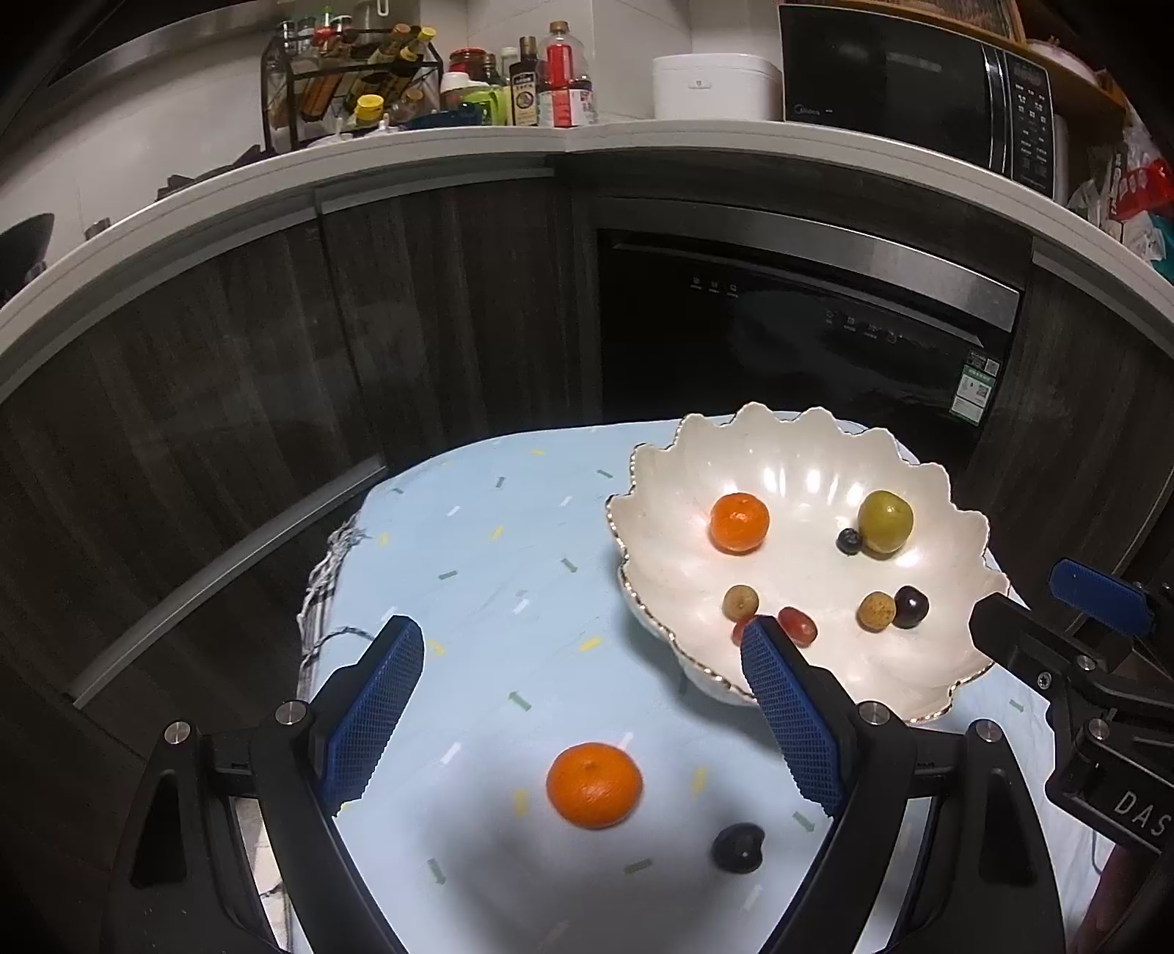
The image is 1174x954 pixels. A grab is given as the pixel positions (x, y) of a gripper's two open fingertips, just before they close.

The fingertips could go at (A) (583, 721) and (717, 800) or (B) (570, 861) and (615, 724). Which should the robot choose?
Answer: B

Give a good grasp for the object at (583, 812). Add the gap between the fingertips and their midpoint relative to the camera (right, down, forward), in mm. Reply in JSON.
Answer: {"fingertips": [[527, 789], [661, 789]], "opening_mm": 69, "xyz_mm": [8, 148, 198]}

